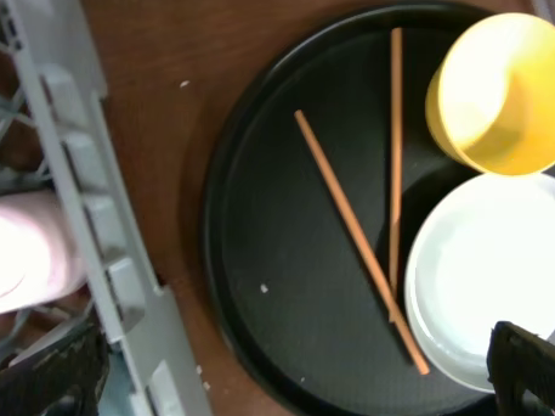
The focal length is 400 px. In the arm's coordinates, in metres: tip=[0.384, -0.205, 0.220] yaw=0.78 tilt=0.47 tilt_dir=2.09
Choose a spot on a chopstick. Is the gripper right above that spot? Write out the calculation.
Chopstick: at (341, 202)
Where the gripper would land: (263, 245)
Gap right in the image ≈ 0.062 m
Gap up in the image ≈ 0.034 m
Image right, in the arm's axes = (cos(yaw), sin(yaw)) = (cos(0.78), sin(0.78)) = (0.711, 0.703)
Image up, in the arm's axes = (-sin(yaw), cos(yaw)) = (-0.703, 0.711)
Move = gap right · image right + gap up · image up = 0.062 · (0.711, 0.703) + 0.034 · (-0.703, 0.711) = (0.020, 0.068) m
Target = tip + move = (0.384, -0.205) + (0.020, 0.068) = (0.404, -0.137) m
Length of the move = √(0.020² + 0.068²) = 0.071 m
Lined up (within 0.02 m)? 0.071 ≥ 0.02, so no
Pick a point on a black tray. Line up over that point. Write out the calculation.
Black tray: at (309, 332)
Where the gripper would land: (263, 245)
Gap right in the image ≈ 0.038 m
Gap up in the image ≈ -0.073 m
Image right, in the arm's axes = (cos(yaw), sin(yaw)) = (cos(0.78), sin(0.78)) = (0.711, 0.703)
Image up, in the arm's axes = (-sin(yaw), cos(yaw)) = (-0.703, 0.711)
Move = gap right · image right + gap up · image up = 0.038 · (0.711, 0.703) + (-0.073) · (-0.703, 0.711) = (0.078, -0.025) m
Target = tip + move = (0.384, -0.205) + (0.078, -0.025) = (0.462, -0.230) m
Length of the move = √(0.078² + (-0.025)²) = 0.082 m
Lined up before moving (within 0.02 m)? 0.082 ≥ 0.02, so no
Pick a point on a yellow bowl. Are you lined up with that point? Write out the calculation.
Yellow bowl: at (509, 86)
Where the gripper would land: (263, 245)
Gap right in the image ≈ 0.208 m
Gap up in the image ≈ 0.135 m
Image right, in the arm's axes = (cos(yaw), sin(yaw)) = (cos(0.78), sin(0.78)) = (0.711, 0.703)
Image up, in the arm's axes = (-sin(yaw), cos(yaw)) = (-0.703, 0.711)
Move = gap right · image right + gap up · image up = 0.208 · (0.711, 0.703) + 0.135 · (-0.703, 0.711) = (0.053, 0.242) m
Target = tip + move = (0.384, -0.205) + (0.053, 0.242) = (0.437, 0.037) m
Length of the move = √(0.053² + 0.242²) = 0.248 m
Lined up (within 0.02 m)? 0.248 ≥ 0.02, so no
